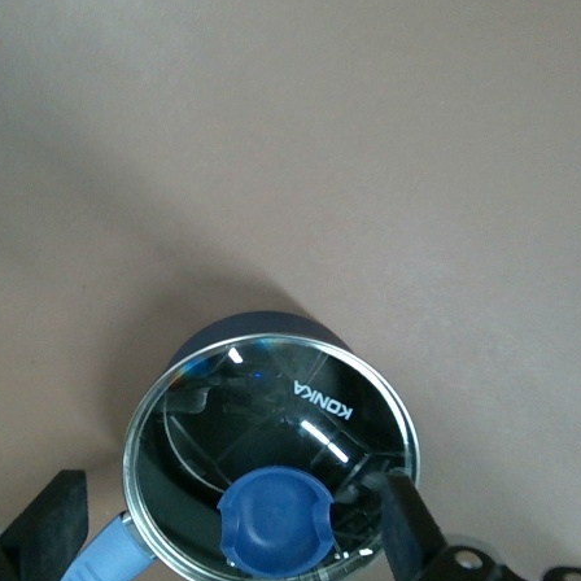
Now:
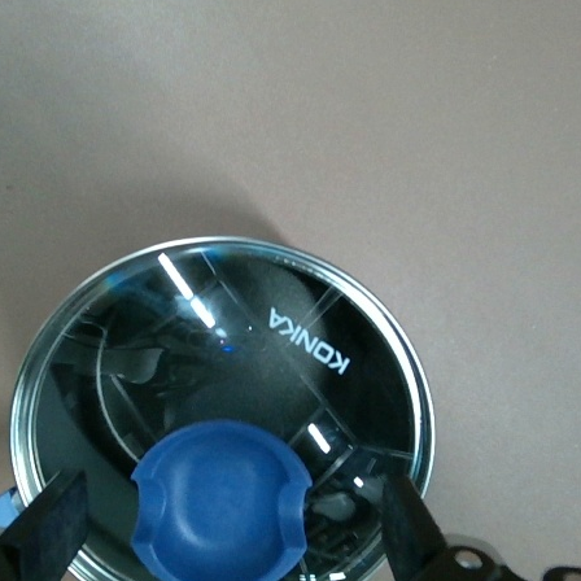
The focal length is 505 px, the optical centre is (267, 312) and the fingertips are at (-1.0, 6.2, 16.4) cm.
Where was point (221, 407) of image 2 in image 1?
[267, 449]
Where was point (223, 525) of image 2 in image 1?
[278, 531]
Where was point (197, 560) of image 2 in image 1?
[263, 555]
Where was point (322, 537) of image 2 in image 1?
[350, 524]
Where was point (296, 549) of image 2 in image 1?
[327, 542]
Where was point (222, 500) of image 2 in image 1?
[276, 515]
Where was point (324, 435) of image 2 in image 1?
[342, 448]
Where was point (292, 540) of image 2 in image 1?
[324, 537]
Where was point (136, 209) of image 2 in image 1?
[181, 292]
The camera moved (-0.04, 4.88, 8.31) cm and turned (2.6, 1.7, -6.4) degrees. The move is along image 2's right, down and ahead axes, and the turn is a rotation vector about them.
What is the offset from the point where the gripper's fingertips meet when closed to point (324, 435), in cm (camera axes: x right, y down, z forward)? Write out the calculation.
In image 1: (342, 448)
Lens distortion: small
Without the rotation = (342, 448) rotated by (-2.6, -1.7, 6.4) degrees = (311, 479)
Parallax in y = 479 - 435 = 44 px
Pixels from centre = 479 - 312 = 167 px
Depth = (focal length · move down - pixels from centre · move ahead) / parallax = (505 · 4.88 - 167 · 8.31) / 44 = (2464.4 - 1387.77) / 44 = 1076.63 / 44 = 24.5 cm
Right of the camera = (x - centre x) · depth / focal length = (324 - 267) · 24.5 / 505 = 2.8 cm
Down from the camera = (y - centre y) · depth / focal length = (435 - 312) · 24.5 / 505 = 6.0 cm
Offset = (right, down, depth) - fingertips = (2.8, 6.0, 24.5) - (-1.0, 6.2, 16.4) = (3.8, -0.2, 8.1) cm
Between the fingers? no
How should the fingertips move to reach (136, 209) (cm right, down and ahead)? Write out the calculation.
In image 1: (181, 292)
Lens distortion: small
Without the rotation = (181, 292) rotated by (-2.6, -1.7, 6.4) degrees = (167, 304)
Parallax in y = 304 - 209 = 95 px
Pixels from centre = 304 - 312 = -8 px
Depth = (focal length · move down - pixels from centre · move ahead) / parallax = (505 · 4.88 - (-8) · 8.31) / 95 = (2464.4 - (-66.48)) / 95 = 2530.88 / 95 = 26.6 cm
Right of the camera = (x - centre x) · depth / focal length = (136 - 267) · 26.6 / 505 = -6.9 cm
Down from the camera = (y - centre y) · depth / focal length = (209 - 312) · 26.6 / 505 = -5.4 cm
Offset = (right, down, depth) - fingertips = (-6.9, -5.4, 26.6) - (-1.0, 6.2, 16.4) = (-5.9, -11.6, 10.2) cm
Between the fingers? no
